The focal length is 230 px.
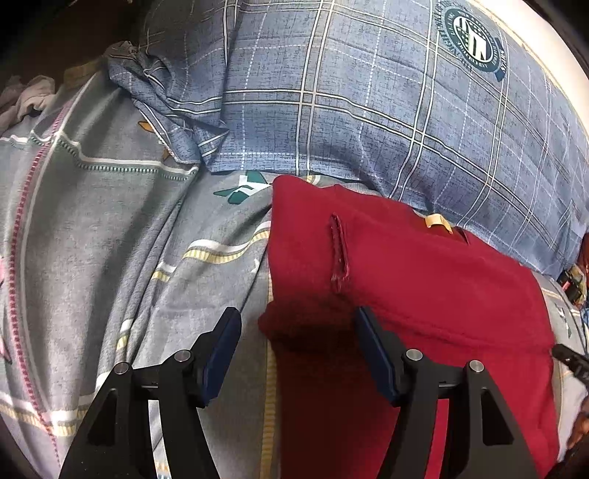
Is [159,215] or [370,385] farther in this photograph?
[159,215]

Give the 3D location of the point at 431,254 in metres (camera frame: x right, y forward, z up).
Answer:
(0.119, 0.177, -0.003)

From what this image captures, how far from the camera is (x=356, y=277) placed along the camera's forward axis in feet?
0.470

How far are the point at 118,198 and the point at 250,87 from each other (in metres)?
0.202

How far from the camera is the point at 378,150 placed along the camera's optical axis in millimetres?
261

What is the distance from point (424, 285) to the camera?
156 mm

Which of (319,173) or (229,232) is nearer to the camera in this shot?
(229,232)

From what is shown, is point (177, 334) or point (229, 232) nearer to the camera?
point (177, 334)

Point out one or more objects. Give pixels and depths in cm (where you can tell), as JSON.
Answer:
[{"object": "red garment", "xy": [423, 295]}, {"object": "stitched seam slit", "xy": [337, 254], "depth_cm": 15.0}, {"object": "blue plaid pillow", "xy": [368, 111], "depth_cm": 23.6}, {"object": "grey patterned bedsheet", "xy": [92, 228]}, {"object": "tan neck label", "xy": [436, 222], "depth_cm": 26.8}]

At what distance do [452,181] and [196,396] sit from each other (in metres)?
0.367

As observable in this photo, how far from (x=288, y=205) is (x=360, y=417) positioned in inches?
6.23

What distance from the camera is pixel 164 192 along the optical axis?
20.5cm

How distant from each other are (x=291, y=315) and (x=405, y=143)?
0.255 m

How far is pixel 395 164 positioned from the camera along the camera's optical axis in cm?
27.0

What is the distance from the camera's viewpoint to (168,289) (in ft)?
0.452

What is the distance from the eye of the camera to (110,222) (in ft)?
0.469

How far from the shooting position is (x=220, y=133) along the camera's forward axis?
0.860 ft

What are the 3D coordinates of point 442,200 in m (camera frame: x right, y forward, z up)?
(0.221, 0.291, 0.076)
